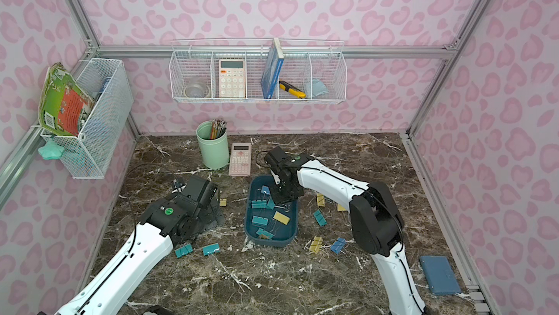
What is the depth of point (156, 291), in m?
0.837
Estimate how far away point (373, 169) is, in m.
1.112
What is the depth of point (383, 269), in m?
0.614
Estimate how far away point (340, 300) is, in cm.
81.3
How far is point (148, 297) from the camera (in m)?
0.825
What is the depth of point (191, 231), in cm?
55.9
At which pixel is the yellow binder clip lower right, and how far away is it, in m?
(317, 240), 0.914 m
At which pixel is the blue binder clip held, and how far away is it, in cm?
(336, 246), 89.7 cm
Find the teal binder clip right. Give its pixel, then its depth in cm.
(321, 220), 95.9 cm
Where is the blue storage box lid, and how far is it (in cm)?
(439, 274), 82.9 cm
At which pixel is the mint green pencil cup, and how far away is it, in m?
(214, 153), 1.097 m
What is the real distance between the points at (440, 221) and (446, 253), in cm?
13.0
